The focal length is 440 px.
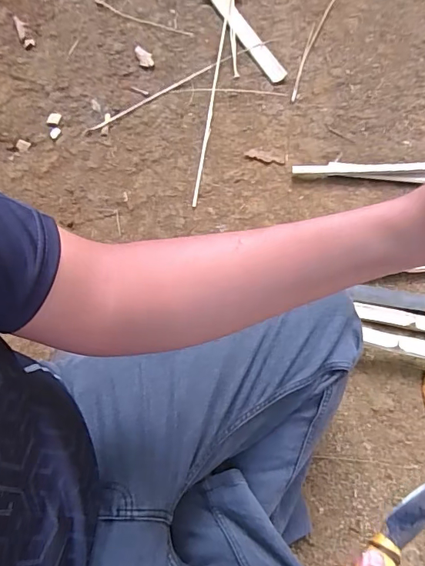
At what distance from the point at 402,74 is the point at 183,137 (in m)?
0.563

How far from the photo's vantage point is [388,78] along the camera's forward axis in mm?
1143

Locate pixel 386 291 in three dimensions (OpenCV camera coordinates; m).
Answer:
(0.326, 0.021, 0.825)

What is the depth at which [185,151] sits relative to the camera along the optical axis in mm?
1046

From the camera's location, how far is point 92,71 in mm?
1204

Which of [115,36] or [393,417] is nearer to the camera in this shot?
[393,417]

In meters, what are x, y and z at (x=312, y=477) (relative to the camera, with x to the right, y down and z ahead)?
(0.161, 0.313, 0.670)

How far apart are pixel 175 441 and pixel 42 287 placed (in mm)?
261

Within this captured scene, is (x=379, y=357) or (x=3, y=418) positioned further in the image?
(x=379, y=357)

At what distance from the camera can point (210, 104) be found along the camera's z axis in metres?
1.121

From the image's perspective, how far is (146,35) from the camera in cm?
127.3

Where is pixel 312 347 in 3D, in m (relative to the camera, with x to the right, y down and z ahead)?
(0.123, 0.082, 0.537)

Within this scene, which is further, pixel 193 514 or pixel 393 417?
pixel 393 417

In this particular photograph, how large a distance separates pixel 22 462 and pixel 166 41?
47.32 inches

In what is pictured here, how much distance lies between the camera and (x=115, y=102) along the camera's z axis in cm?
114.3

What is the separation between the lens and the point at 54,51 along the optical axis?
4.163 ft

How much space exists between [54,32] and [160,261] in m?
1.227

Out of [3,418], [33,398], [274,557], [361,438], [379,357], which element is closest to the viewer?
[3,418]

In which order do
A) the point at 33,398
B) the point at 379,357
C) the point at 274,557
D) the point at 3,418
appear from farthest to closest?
the point at 379,357
the point at 274,557
the point at 33,398
the point at 3,418

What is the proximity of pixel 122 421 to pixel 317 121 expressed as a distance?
2.802 feet

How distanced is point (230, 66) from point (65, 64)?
43.4cm

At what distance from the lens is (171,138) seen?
1067mm

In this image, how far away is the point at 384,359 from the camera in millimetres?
766
